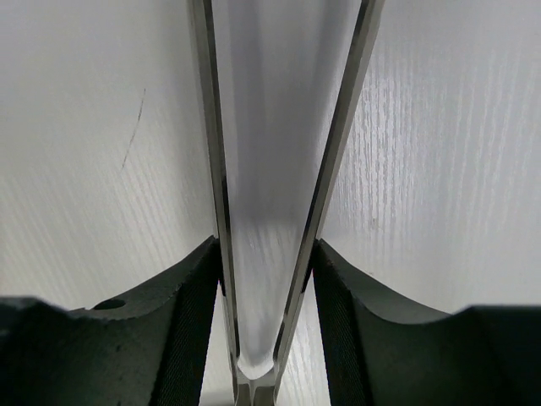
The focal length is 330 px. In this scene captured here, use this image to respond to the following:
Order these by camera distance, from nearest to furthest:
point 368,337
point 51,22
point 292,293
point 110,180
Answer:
point 368,337 → point 51,22 → point 110,180 → point 292,293

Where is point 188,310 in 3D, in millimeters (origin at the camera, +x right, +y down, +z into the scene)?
(-23, 30, 92)

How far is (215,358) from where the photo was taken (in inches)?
7.49

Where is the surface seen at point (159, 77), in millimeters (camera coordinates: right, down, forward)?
(-43, -47, 125)

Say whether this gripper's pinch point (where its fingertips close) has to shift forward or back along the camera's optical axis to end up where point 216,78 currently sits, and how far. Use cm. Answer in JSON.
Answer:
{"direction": "back", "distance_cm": 2.6}

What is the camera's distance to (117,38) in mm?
119

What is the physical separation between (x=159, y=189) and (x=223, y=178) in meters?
0.029

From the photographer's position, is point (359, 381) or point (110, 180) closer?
point (359, 381)

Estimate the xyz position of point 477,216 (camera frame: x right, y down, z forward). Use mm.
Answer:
(91, 6, 145)

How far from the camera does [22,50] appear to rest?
0.123 meters

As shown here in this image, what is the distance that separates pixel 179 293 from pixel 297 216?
7.3 centimetres

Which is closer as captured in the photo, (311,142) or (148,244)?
(311,142)

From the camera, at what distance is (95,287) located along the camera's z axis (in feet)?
0.558

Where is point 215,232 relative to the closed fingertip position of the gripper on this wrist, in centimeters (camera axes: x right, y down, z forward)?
(-2.3, -0.4, 0.3)

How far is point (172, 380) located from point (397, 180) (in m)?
0.111

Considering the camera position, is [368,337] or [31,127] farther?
[31,127]

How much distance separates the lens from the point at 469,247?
15.2 cm

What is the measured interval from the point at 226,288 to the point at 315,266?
1.94 inches

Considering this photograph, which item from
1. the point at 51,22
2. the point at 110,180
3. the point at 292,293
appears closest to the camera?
the point at 51,22

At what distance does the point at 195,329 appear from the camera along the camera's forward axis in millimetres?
100

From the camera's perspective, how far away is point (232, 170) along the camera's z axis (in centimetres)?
13.9

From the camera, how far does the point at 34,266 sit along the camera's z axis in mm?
166

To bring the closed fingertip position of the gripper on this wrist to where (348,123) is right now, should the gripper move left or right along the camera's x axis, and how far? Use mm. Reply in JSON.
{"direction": "right", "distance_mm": 33}

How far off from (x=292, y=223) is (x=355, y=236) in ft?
0.099

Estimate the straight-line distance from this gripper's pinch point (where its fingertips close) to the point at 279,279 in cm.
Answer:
2.5

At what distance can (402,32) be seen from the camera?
0.380 ft

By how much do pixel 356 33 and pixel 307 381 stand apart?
7.26 inches
